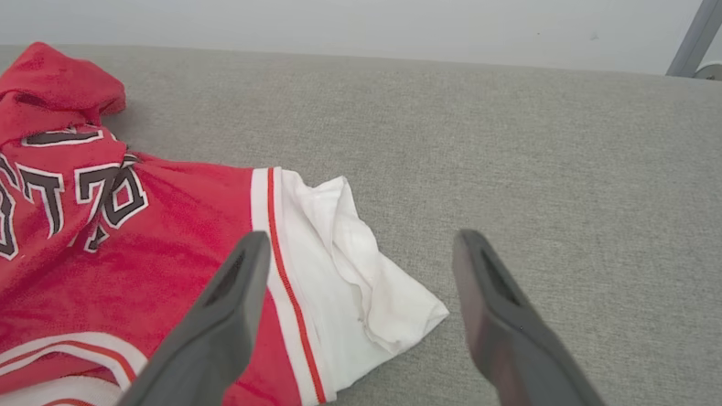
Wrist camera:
Q: how about point 99,258, is it farther than 500 mm from the camera
Yes or no?
A: No.
Q: how about point 278,113, is it farther than 890 mm from the camera
Yes or no?
A: No.
Q: how about point 429,190, is it farther than 100 mm from the camera
Yes or no?
A: Yes.
Q: how about point 273,322, is it farther than 200 mm from the camera
Yes or no?
A: Yes.
Q: how about point 611,237, is it farther than 220 mm from the camera
Yes or no?
A: Yes.
Q: how about point 199,99, is it farther than 200 mm from the camera
Yes or no?
A: Yes.
